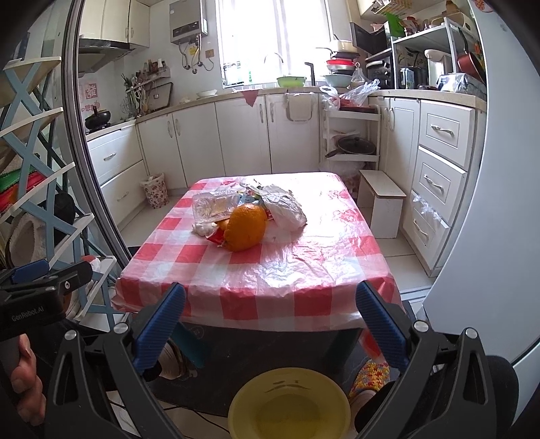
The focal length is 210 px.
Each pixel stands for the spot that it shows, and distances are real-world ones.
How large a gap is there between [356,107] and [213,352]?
4.745 ft

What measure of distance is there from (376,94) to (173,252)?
1.408m

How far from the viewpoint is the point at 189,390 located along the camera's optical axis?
471 millimetres

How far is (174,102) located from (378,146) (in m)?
1.907

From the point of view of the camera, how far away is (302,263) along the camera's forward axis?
1.108ft

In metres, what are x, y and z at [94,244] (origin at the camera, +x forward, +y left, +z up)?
(0.508, 0.581, -0.062)

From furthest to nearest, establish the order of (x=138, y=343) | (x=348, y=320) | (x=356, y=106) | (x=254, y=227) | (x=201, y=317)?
1. (x=356, y=106)
2. (x=254, y=227)
3. (x=201, y=317)
4. (x=348, y=320)
5. (x=138, y=343)

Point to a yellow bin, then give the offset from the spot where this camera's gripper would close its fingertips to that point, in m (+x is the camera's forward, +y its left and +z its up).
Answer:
(289, 403), offset (0.285, -0.053, -0.452)

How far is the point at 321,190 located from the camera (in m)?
0.576

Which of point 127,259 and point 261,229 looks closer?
point 261,229

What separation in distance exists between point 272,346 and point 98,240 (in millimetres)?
724

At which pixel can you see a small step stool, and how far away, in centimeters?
(381, 202), 90.9 centimeters

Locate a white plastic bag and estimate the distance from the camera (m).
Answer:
[285, 206], 0.415 m

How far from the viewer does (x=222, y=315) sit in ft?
0.976

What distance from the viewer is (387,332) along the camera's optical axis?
2.82 inches

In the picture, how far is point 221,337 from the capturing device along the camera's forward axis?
2.129 feet

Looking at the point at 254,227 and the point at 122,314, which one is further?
the point at 122,314

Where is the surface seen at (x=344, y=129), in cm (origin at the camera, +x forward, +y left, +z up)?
(129.4, -53.1, 68.1)

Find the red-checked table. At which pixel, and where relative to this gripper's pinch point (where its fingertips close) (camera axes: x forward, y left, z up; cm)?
[303, 270], offset (19.4, -5.4, -3.4)

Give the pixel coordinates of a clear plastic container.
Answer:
(214, 204)

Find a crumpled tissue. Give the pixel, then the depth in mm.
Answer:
[201, 229], 438 mm

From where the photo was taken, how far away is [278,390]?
0.400m

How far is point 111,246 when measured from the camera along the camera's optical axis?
0.628 meters
